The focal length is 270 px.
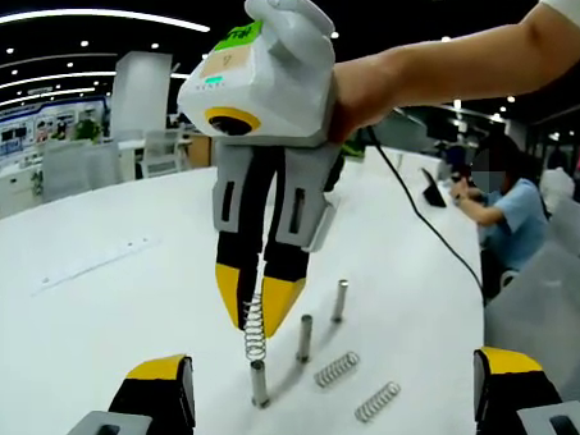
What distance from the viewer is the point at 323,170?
15.4 centimetres

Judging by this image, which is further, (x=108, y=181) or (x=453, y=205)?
(x=108, y=181)

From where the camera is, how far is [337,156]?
155 millimetres

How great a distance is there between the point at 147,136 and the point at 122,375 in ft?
9.789

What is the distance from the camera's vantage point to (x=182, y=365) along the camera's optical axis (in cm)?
9.3

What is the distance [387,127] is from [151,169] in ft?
14.974

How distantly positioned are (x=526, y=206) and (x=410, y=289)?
32.17 inches

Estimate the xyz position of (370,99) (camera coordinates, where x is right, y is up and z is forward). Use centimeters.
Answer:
(5.3, 8.2, 16.8)

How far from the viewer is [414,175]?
1458 millimetres

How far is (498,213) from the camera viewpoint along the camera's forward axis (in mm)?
759

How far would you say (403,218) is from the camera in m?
0.770

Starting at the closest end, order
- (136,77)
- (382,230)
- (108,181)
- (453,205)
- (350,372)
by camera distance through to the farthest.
(350,372)
(382,230)
(453,205)
(108,181)
(136,77)

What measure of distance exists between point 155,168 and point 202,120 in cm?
306.9

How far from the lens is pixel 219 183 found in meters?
0.181

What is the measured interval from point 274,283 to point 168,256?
14.22 inches

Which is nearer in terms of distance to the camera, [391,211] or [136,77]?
[391,211]

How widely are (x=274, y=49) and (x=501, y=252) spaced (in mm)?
1220

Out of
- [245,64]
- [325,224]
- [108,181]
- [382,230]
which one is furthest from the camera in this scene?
[108,181]

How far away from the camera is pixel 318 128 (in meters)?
0.133

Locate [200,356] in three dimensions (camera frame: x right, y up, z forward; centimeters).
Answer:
(-10.2, -14.7, 25.6)

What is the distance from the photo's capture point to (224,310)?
336mm

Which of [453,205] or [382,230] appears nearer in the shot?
[382,230]

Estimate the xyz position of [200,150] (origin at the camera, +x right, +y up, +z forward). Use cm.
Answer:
(-164.8, 121.7, 465.4)
